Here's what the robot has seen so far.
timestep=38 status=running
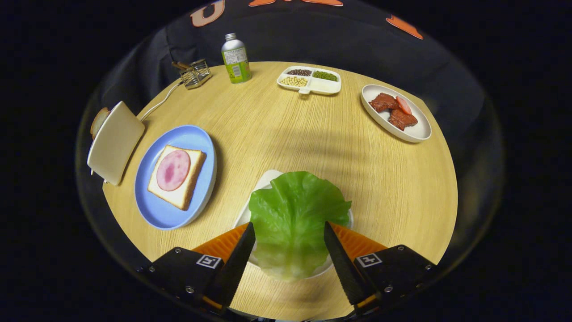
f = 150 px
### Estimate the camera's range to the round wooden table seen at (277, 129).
About 25.0 cm.

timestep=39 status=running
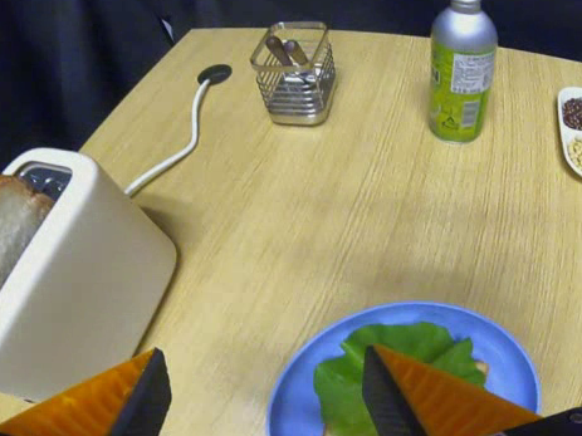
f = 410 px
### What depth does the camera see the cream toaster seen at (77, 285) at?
About 27.2 cm.

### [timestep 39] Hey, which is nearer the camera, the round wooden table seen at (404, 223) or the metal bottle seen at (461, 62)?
The metal bottle.

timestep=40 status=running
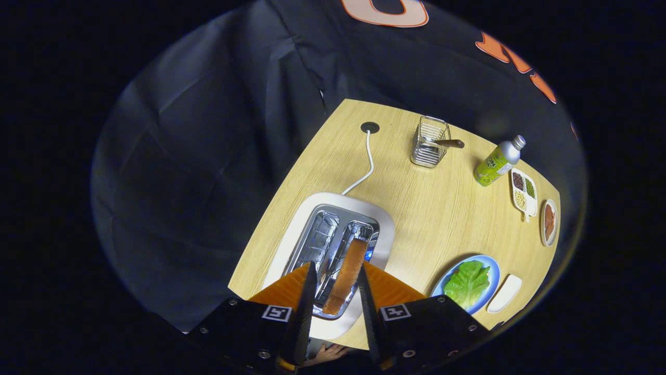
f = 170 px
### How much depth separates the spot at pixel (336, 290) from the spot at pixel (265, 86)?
About 40.3 cm.

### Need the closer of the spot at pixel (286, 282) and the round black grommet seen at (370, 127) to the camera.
The spot at pixel (286, 282).

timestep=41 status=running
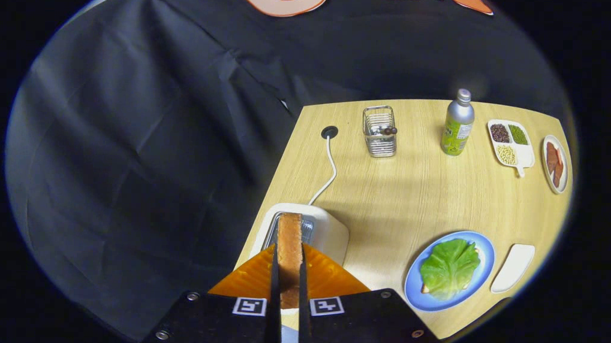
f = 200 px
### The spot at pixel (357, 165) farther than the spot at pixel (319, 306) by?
About 43.8 cm.

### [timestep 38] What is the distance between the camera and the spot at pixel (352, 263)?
About 6.7 cm.

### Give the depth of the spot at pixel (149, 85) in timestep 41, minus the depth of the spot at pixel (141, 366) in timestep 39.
37.3 cm.

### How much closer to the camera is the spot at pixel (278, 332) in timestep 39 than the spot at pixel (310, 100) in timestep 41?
58.3 cm.

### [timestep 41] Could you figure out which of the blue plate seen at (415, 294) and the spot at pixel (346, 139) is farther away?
The spot at pixel (346, 139).

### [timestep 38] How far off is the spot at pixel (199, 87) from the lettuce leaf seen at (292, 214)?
About 53.6 cm.

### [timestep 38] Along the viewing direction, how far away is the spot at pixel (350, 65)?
About 39.4 cm.

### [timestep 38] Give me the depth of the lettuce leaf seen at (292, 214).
About 14.0 cm.

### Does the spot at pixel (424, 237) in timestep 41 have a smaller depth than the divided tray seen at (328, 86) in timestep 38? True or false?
False.

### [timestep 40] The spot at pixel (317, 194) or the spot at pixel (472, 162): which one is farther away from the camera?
The spot at pixel (472, 162).

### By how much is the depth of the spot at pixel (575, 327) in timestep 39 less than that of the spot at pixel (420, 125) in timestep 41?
18.5 cm.

